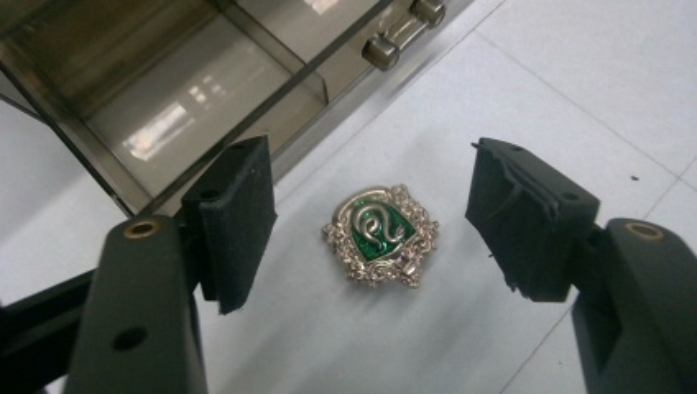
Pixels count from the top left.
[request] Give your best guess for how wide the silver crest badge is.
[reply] 37 mm.
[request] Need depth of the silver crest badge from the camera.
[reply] 117 mm.
